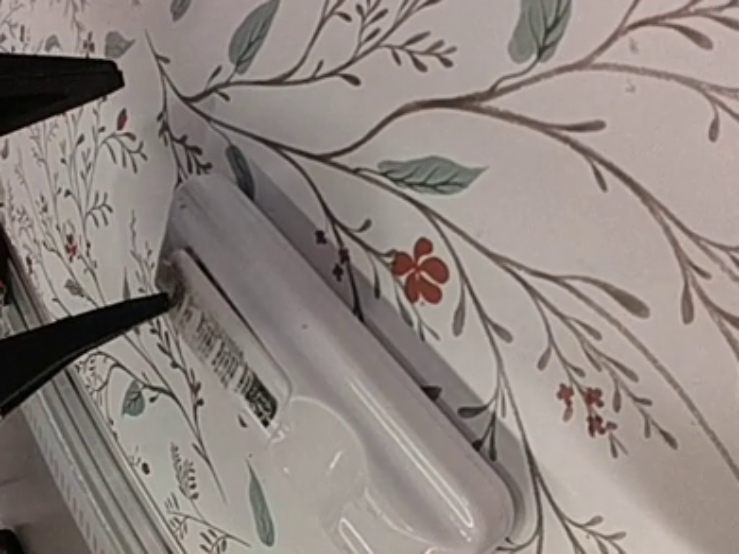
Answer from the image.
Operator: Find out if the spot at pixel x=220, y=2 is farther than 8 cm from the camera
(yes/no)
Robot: Yes
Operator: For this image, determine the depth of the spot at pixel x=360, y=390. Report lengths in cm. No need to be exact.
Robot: 14 cm
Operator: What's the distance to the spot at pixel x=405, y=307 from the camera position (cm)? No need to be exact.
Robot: 15 cm
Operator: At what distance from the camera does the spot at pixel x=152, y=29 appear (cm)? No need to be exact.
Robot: 22 cm
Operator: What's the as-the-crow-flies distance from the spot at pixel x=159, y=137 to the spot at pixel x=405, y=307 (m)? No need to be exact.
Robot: 0.13 m
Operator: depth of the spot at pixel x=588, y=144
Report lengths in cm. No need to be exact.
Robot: 11 cm
